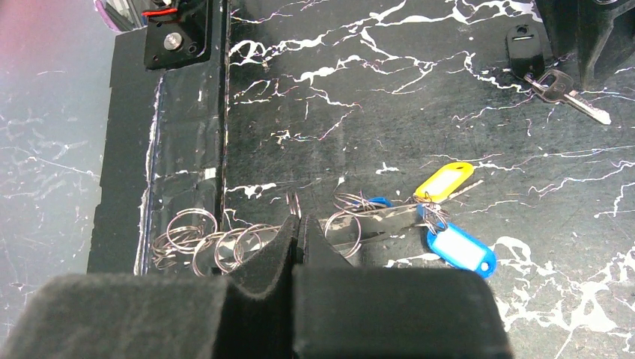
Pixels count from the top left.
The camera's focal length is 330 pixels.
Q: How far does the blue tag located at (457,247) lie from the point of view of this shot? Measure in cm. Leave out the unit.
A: 20.5
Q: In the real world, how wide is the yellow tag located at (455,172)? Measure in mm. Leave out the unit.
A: 18
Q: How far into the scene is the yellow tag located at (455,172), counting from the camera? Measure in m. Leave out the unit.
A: 0.218
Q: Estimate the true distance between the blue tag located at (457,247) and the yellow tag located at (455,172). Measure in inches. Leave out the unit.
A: 2.0
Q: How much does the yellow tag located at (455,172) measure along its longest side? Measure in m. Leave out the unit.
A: 0.035
